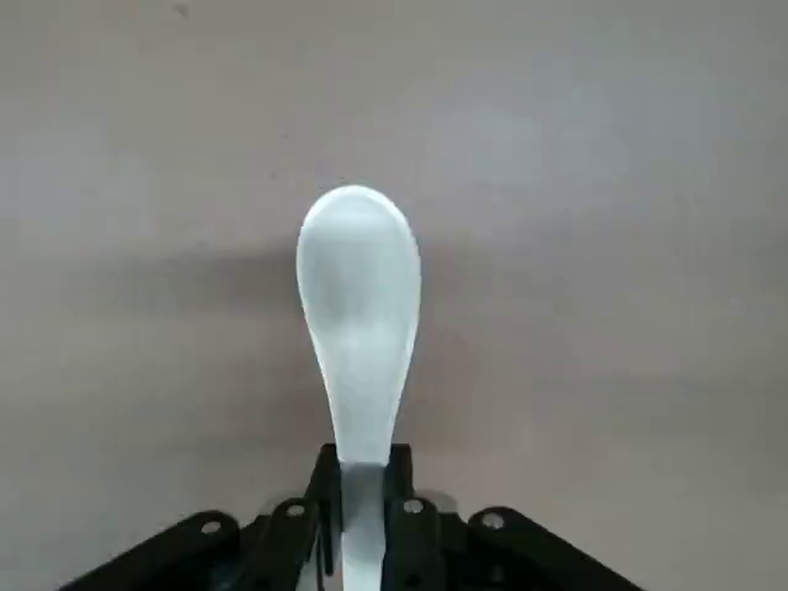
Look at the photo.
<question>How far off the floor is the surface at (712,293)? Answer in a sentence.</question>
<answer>Relative to the floor, the height of the surface at (712,293) is 0.000 meters.</answer>
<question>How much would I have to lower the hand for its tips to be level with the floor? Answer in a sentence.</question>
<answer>To bring its tips level with the floor, the hand must descend 0.101 meters.</answer>
